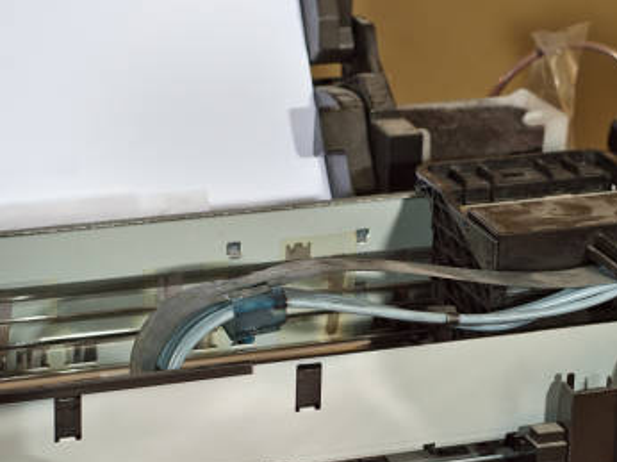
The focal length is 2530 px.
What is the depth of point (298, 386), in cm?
81.7
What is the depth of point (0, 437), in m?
0.794
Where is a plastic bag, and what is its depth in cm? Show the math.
Location: (559, 68)
Edges: (560, 31), (569, 145)
Size in pixels = √((569 − 560)² + (145 − 31)²) = 114 px
Real size ≈ 5.5 cm
Depth = focal length × real size / size in pixels = 2530 × 5.5 / 114 = 122.1 cm
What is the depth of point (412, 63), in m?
1.245
